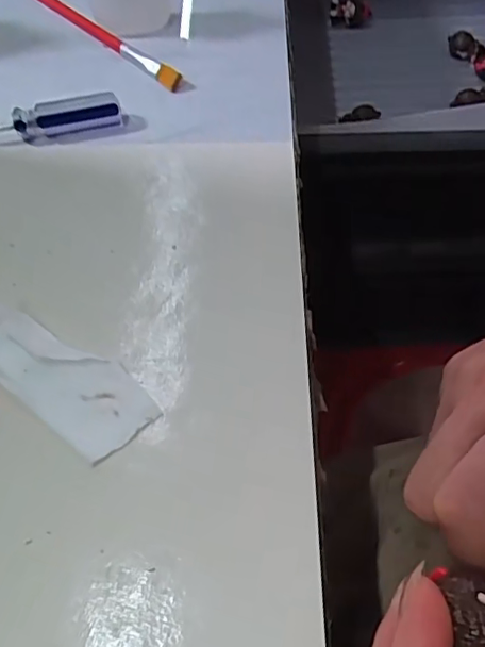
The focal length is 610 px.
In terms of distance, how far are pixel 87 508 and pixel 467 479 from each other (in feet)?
0.41

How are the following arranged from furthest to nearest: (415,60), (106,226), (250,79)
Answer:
(415,60) > (250,79) > (106,226)

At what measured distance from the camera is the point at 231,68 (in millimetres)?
352

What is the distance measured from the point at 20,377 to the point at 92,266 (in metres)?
0.09

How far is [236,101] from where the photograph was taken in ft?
1.11

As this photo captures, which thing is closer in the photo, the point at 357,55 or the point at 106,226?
the point at 106,226

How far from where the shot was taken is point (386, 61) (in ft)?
2.27

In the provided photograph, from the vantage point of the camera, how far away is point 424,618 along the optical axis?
0.461 feet

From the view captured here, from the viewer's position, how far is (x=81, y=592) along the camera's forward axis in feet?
0.63

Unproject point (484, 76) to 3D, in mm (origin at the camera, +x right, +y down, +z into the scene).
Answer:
(248, -250, 637)

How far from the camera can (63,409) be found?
229 mm

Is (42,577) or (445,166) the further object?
(445,166)

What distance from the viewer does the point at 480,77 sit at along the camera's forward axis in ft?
2.10

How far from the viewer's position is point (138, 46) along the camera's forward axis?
1.195ft

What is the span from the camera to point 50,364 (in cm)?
23.8

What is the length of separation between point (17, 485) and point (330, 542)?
7.28 inches

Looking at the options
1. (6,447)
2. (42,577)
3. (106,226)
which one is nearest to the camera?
(42,577)

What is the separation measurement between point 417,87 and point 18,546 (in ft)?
2.09

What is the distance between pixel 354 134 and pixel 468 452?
1.022 feet

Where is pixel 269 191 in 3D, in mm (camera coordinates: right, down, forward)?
(14, -61, 298)

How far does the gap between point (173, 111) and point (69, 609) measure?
24.7cm

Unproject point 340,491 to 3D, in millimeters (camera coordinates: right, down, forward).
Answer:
(58, 100, 351)

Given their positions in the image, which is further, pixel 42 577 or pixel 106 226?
pixel 106 226
